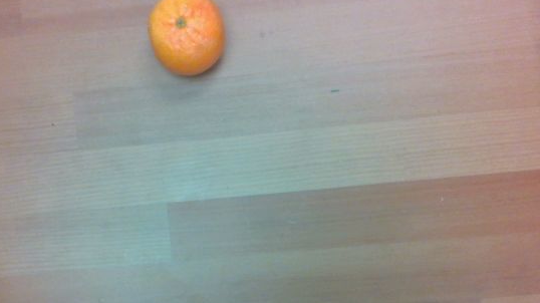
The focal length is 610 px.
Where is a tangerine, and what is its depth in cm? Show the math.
Location: (187, 33)
Edge pixels: (149, 34), (224, 34)
Apparent size = 224 - 149 = 75 px
Real size ~ 5.0 cm
Depth = focal length * real size / apparent size = 610 * 5.0 / 75 = 40.7 cm
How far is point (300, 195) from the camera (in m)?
0.422
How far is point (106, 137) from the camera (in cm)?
42.9
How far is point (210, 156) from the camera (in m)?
0.426
